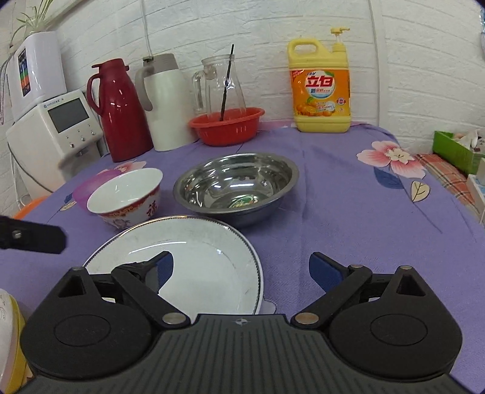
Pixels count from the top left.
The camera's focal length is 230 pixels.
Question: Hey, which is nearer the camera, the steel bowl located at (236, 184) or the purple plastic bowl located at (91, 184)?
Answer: Weighing the steel bowl located at (236, 184) against the purple plastic bowl located at (91, 184) for camera distance, the nearer is the steel bowl.

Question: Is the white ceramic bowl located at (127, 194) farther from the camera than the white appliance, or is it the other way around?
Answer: Ranking the white ceramic bowl located at (127, 194) and the white appliance by depth, the farther comes out as the white appliance.

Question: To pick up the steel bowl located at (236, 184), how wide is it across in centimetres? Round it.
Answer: Measured across, the steel bowl located at (236, 184) comes to 13 centimeters.

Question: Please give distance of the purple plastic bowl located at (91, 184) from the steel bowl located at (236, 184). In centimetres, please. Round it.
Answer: The distance separating the purple plastic bowl located at (91, 184) and the steel bowl located at (236, 184) is roughly 28 centimeters.

